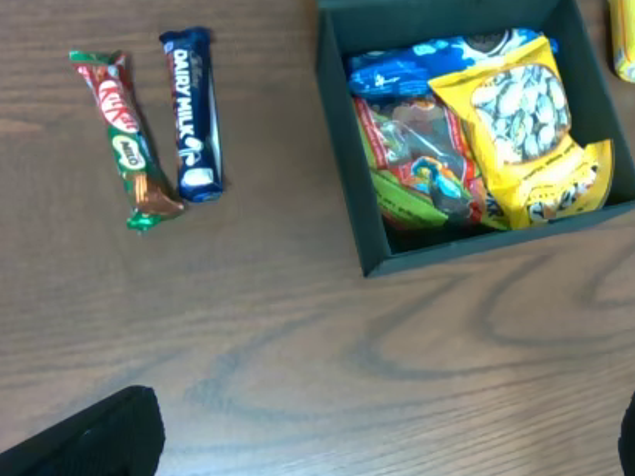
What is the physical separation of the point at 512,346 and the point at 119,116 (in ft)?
1.106

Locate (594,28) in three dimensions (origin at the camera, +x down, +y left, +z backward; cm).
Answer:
(-20.0, -26.3, -44.5)

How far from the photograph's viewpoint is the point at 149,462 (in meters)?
0.098

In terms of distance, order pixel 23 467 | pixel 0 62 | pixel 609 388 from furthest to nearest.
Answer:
pixel 0 62 → pixel 609 388 → pixel 23 467

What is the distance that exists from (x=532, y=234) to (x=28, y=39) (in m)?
0.405

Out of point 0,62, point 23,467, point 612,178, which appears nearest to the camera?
point 23,467

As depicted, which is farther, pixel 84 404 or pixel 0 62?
pixel 0 62

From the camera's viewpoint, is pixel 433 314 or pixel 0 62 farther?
pixel 0 62

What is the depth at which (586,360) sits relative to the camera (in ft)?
1.240

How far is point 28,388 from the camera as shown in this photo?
36.0 centimetres

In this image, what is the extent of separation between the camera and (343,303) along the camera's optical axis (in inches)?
14.95

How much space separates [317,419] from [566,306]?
21.6 cm

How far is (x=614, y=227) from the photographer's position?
40.2cm

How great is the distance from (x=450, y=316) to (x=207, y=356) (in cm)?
18.1

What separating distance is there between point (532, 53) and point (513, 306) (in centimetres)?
20.3

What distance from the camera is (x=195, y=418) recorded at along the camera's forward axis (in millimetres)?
359

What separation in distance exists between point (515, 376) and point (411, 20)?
11.18 inches

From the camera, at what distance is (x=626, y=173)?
0.337 metres

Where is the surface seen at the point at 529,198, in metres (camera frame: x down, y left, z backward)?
(-0.029, -0.156, -0.353)

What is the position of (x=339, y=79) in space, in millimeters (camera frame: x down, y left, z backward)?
(-109, -16, -347)

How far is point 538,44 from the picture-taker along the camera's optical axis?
0.381 meters

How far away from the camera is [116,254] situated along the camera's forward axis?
381mm
